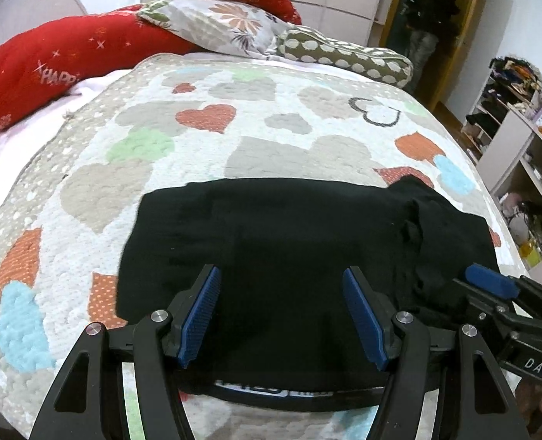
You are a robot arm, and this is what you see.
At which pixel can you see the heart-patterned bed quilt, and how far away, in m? (206, 146), 0.283 m
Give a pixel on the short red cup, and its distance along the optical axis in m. I don't see any short red cup in this image.
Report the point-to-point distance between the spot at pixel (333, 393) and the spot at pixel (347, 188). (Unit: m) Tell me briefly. Approximately 0.176 m.
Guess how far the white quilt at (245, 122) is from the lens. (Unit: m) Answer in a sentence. The white quilt at (245, 122) sits about 0.327 m away.
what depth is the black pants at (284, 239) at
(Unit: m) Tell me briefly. About 0.176 m from the camera.
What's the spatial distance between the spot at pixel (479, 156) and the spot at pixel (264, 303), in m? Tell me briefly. Approximately 2.370 m.
